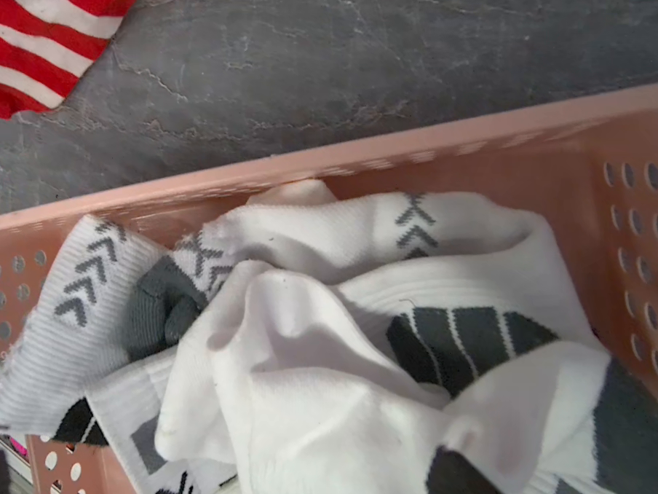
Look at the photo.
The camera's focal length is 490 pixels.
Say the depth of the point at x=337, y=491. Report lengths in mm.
About 169 mm
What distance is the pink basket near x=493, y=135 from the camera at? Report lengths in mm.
About 149 mm
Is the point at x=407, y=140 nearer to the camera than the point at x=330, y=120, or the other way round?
The point at x=407, y=140
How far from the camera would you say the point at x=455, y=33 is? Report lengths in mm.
About 224 mm
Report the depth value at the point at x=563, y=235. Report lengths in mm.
About 228 mm
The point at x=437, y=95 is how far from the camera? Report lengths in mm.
About 229 mm
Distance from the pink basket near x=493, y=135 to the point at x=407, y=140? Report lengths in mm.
About 22 mm
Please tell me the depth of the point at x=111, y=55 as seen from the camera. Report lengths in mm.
About 252 mm
